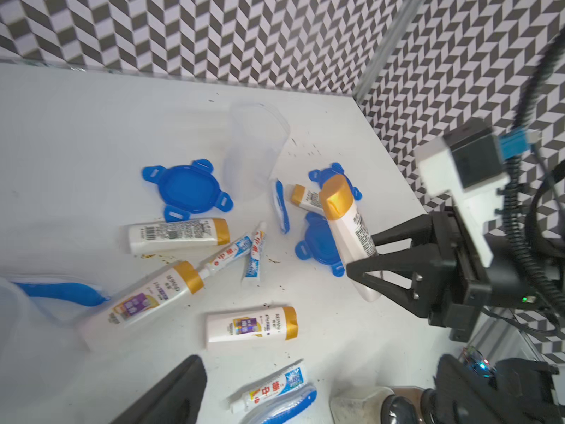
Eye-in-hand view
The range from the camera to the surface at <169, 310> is 0.313 m.
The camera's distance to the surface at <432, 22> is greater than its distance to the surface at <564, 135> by 0.188 m.
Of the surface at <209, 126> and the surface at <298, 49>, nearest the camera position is the surface at <209, 126>.
